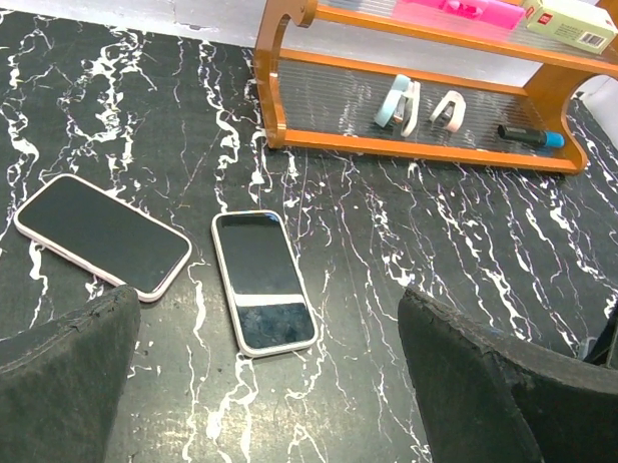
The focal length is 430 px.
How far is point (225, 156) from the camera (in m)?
0.504
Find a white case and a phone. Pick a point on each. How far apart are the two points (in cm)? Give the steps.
White case: at (180, 265), depth ≈ 40.5 cm
Phone: at (74, 219), depth ≈ 39.8 cm
Offset in the image plane ≈ 10.6 cm
Depth offset = 40.5 - 39.8 = 0.7 cm
Total distance = √(offset in the image plane² + depth offset²) = √(10.6² + 0.7²) = 10.6 cm
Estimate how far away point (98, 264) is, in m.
0.381
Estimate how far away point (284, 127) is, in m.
0.505
